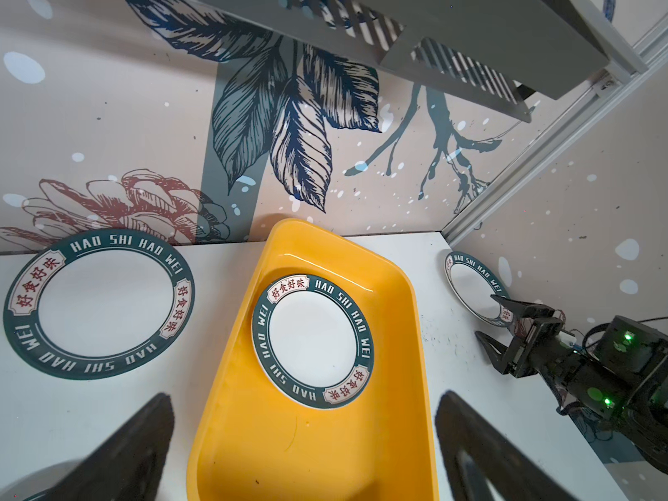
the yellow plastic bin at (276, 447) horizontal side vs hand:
left
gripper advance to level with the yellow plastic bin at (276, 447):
4.9 in
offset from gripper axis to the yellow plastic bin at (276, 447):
1.1 in to the left, 9.6 in down
